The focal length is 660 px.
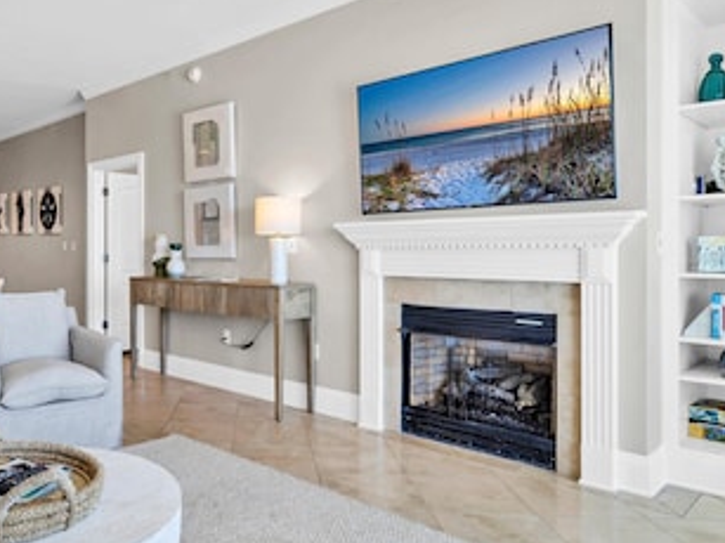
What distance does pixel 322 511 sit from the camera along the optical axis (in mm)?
2641

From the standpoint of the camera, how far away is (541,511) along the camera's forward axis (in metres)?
2.87

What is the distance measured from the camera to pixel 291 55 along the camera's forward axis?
14.1 feet

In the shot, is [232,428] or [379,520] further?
[232,428]

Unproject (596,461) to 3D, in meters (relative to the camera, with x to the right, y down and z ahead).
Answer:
(0.99, 0.84, 3.20)

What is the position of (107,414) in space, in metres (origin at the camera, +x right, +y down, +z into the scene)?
(-1.29, 0.72, 3.14)

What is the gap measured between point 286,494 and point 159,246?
2820mm

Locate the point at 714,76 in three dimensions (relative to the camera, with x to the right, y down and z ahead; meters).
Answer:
(1.49, -0.86, 3.26)

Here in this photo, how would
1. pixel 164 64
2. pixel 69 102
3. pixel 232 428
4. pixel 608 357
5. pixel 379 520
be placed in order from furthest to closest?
pixel 69 102 > pixel 164 64 > pixel 232 428 > pixel 608 357 > pixel 379 520

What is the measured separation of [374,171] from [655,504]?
2090 millimetres

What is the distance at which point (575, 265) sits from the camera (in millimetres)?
3268

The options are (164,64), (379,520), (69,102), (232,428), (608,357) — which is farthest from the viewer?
(69,102)

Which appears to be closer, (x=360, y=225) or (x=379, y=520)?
(x=379, y=520)

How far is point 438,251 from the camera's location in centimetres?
366

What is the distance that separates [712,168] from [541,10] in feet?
3.46

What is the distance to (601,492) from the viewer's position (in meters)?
3.14

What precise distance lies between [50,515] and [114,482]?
0.33 m

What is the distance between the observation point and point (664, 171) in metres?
3.18

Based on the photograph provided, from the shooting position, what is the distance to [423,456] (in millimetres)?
3489

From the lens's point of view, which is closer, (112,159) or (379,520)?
(379,520)

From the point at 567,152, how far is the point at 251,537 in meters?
2.20

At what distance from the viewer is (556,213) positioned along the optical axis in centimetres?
332

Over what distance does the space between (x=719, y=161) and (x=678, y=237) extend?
372 mm
